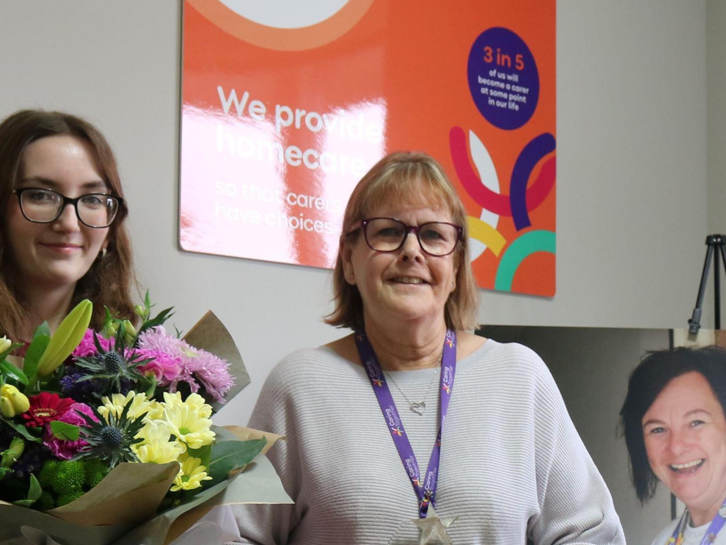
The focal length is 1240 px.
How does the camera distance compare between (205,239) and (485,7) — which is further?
(485,7)

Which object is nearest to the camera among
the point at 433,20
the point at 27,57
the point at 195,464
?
the point at 195,464

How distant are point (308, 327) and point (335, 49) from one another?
0.61 m

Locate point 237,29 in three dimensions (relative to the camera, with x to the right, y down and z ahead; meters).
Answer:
(-0.25, -0.50, 2.65)

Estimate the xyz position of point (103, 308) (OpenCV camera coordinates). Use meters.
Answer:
(-0.40, 0.06, 1.99)

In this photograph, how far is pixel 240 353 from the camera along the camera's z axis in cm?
251

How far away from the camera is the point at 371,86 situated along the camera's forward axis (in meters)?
2.83

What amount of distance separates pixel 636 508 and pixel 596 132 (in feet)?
3.92

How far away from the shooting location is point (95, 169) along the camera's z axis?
2006 millimetres

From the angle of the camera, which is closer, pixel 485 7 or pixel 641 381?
pixel 641 381

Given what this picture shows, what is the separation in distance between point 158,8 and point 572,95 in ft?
3.90

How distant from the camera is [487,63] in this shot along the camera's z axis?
3.07 m

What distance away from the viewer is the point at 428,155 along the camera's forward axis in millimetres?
2225

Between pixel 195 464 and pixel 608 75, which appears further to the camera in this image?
pixel 608 75

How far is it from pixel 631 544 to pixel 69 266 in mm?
1253

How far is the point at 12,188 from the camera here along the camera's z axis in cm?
197

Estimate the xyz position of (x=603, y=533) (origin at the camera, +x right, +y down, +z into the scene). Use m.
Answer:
(0.38, 0.42, 1.93)

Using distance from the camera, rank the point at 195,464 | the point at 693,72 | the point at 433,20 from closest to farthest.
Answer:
the point at 195,464 < the point at 433,20 < the point at 693,72

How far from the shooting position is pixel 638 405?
8.30 feet

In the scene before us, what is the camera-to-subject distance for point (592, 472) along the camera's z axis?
2010mm

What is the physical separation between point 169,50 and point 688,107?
5.43ft

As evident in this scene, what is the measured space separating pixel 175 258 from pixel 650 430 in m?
1.02

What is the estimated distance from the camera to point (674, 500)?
8.14 feet
